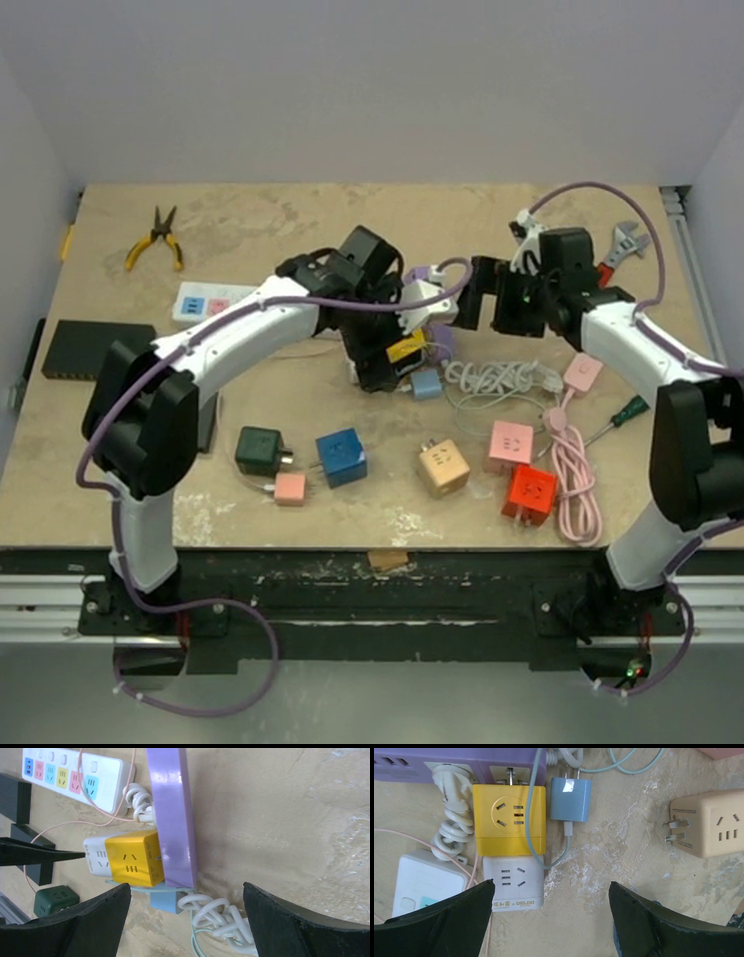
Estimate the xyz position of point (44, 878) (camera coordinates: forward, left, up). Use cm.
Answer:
(43.2, 32.0, -5.9)

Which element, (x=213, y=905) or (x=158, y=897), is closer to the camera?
(x=213, y=905)

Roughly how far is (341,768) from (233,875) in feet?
0.480

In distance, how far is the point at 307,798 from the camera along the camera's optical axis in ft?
0.608

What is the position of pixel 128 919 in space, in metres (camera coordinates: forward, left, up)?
(0.327, 0.097, -0.116)

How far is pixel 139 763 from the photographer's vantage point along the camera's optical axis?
11.40 inches

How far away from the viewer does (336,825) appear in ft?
0.574

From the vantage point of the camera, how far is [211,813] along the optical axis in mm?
237

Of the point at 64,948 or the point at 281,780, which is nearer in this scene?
the point at 64,948

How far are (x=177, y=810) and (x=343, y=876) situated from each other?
0.557 ft

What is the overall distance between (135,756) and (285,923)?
0.301 meters

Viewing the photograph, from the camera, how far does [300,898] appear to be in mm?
194

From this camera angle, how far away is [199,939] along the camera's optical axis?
260 mm

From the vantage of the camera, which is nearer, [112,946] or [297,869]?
[112,946]

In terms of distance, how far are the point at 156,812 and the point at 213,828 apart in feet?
0.262

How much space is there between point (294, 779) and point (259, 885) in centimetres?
11.8

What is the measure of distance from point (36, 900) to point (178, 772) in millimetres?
385

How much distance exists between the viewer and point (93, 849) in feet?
0.841

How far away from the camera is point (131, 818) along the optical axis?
0.307 meters

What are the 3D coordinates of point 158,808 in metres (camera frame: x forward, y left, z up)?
(0.188, 0.025, 0.043)

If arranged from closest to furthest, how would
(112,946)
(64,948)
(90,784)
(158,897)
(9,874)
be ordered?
(64,948) → (112,946) → (158,897) → (90,784) → (9,874)

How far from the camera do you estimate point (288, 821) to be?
0.640 ft

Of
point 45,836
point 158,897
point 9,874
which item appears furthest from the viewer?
point 9,874
